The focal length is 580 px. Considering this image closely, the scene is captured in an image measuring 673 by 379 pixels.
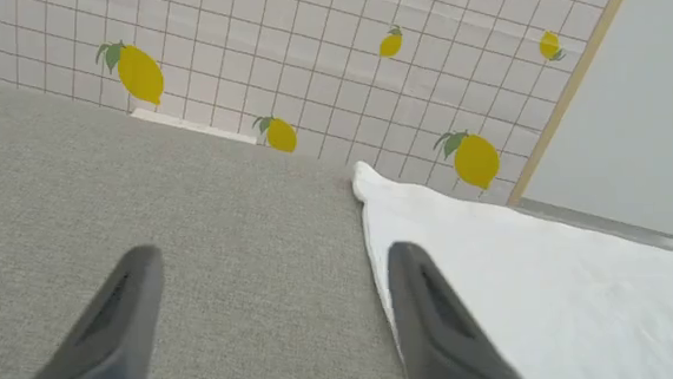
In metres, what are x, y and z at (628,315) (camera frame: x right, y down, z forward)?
(0.187, 0.082, 0.392)

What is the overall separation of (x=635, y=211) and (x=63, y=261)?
1.255 m

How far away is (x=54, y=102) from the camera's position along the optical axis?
462 millimetres

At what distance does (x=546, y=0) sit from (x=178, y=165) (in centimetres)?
71.0

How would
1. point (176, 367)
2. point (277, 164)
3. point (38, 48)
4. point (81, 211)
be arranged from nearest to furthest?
1. point (176, 367)
2. point (81, 211)
3. point (277, 164)
4. point (38, 48)

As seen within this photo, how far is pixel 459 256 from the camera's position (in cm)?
39.7

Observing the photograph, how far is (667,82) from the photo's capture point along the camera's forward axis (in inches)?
45.02

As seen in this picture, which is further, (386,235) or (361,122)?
(361,122)

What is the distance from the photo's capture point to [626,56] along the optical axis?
43.96 inches

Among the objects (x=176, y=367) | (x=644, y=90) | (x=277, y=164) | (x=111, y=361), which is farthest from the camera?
(x=644, y=90)

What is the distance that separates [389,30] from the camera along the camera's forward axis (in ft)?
3.049

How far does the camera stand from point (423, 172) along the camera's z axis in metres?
1.041

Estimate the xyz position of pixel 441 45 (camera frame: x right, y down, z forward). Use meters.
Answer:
(0.161, -0.225, 0.942)

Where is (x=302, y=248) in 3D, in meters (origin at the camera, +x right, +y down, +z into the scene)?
(-0.021, 0.036, 0.355)

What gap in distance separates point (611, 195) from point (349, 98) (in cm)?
62.8

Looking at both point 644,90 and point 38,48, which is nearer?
point 38,48

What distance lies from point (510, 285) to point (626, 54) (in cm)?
88.7

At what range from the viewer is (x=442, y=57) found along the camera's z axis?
951mm

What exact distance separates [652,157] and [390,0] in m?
0.659

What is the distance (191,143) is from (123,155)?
70mm

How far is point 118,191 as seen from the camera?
0.354 metres

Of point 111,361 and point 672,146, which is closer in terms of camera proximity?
point 111,361

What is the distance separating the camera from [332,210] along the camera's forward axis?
408mm
